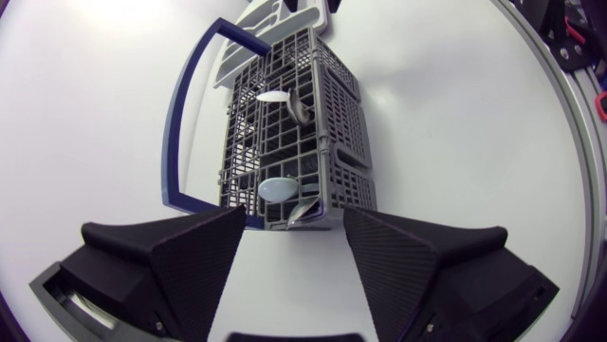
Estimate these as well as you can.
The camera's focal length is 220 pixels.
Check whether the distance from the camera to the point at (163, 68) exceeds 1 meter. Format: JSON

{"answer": false}

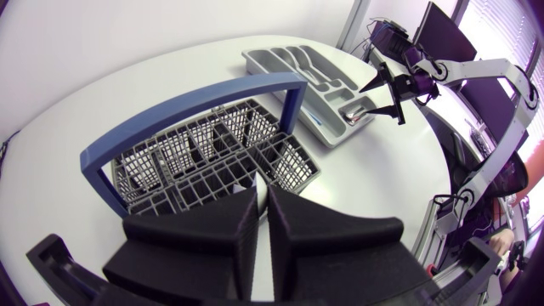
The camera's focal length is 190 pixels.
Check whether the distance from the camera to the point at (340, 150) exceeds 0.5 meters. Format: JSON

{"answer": false}

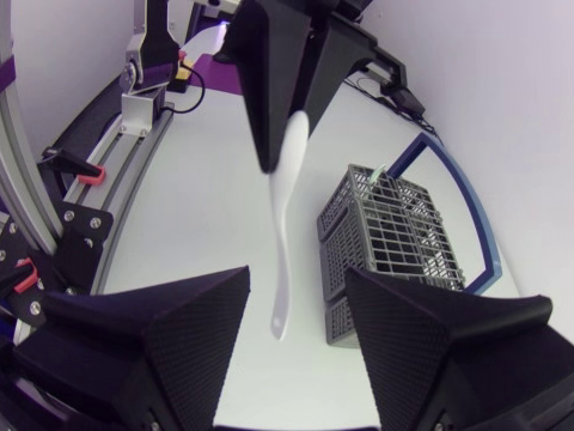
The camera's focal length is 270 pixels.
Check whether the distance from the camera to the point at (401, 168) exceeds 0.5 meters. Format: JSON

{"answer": false}

